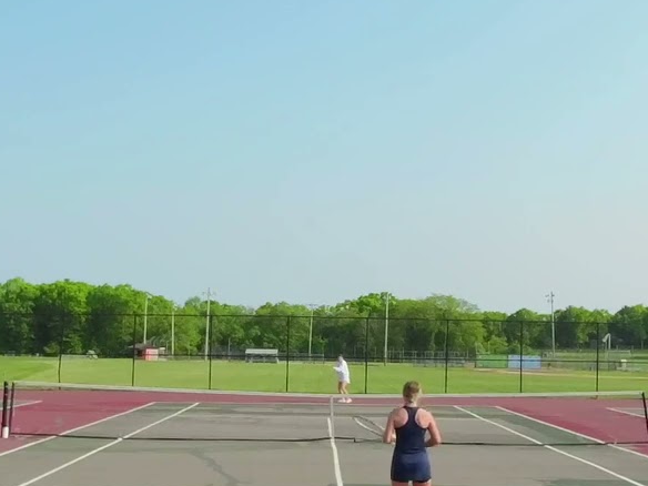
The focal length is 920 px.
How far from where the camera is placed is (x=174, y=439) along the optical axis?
20495mm

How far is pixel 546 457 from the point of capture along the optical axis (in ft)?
59.8

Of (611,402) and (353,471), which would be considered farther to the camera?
(611,402)

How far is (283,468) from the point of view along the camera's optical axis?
52.0ft

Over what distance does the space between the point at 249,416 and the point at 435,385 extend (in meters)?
24.6

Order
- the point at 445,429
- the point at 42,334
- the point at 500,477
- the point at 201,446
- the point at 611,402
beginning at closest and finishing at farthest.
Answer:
the point at 500,477, the point at 201,446, the point at 445,429, the point at 611,402, the point at 42,334

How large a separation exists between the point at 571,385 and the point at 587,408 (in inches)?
802

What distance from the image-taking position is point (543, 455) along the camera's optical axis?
18628 mm

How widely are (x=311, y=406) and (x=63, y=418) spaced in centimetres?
1037

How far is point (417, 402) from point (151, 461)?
29.7 ft

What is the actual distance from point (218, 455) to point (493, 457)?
5.43m

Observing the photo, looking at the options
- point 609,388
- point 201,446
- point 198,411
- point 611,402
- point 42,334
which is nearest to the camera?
point 201,446

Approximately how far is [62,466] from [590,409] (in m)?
23.5

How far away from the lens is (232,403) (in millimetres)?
35090

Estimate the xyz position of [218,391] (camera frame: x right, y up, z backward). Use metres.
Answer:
(-4.90, -6.89, -42.32)

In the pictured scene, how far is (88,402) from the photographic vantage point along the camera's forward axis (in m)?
33.9

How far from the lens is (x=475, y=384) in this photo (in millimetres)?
53156

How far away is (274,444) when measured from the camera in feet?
65.2

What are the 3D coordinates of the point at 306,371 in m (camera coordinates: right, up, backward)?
(-1.25, -9.46, -67.13)

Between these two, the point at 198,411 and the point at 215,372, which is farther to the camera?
the point at 215,372

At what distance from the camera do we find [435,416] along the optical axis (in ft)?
96.1

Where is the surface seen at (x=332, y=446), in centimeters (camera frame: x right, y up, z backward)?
(18, -437, -1948)

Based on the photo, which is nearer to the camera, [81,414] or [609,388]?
[81,414]
